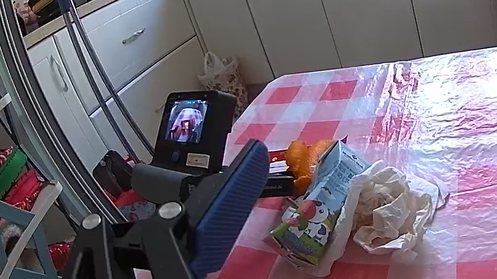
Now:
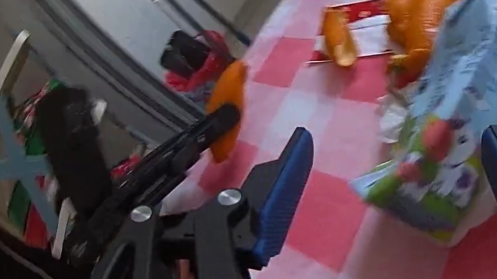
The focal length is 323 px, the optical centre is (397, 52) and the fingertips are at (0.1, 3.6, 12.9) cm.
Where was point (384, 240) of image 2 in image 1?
out of view
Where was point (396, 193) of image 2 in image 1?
[286, 231]
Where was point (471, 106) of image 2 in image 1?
[325, 196]
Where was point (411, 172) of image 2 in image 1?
[294, 222]
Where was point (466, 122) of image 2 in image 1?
[322, 203]
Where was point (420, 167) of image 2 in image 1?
[299, 220]
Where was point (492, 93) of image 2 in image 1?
[338, 192]
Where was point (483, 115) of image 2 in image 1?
[332, 202]
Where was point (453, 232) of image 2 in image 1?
[321, 259]
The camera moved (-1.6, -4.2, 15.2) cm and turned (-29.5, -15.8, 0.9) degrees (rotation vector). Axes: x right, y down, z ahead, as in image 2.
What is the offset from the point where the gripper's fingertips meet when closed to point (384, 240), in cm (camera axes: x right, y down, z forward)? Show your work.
In image 1: out of view, so can't triangulate
Estimated depth ≈ 15.9 cm
Right of the camera ≈ -0.7 cm
Down from the camera ≈ 10.5 cm
Offset = (right, down, depth) - fingertips = (-0.7, 10.5, 15.9) - (0.1, 3.6, 12.9) = (-0.8, 6.9, 3.0) cm
Would closing now pinch that exact spot? no
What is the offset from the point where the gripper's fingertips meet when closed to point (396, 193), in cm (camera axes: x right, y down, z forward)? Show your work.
In image 1: (286, 231)
Lens distortion: too large to triangulate
Estimated depth ≈ 11.6 cm
Right of the camera ≈ 0.0 cm
Down from the camera ≈ 5.5 cm
Offset = (right, down, depth) - fingertips = (0.0, 5.5, 11.6) - (0.1, 3.6, 12.9) = (-0.1, 1.9, -1.3) cm
Would closing now pinch that exact spot? maybe
